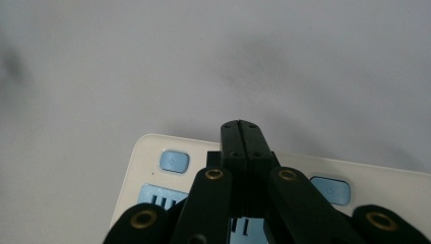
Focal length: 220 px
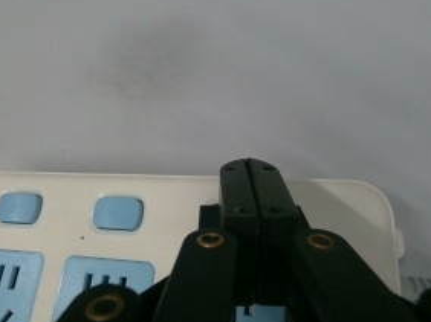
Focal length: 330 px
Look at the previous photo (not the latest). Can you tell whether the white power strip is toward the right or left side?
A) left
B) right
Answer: B
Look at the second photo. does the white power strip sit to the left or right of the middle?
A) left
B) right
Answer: B
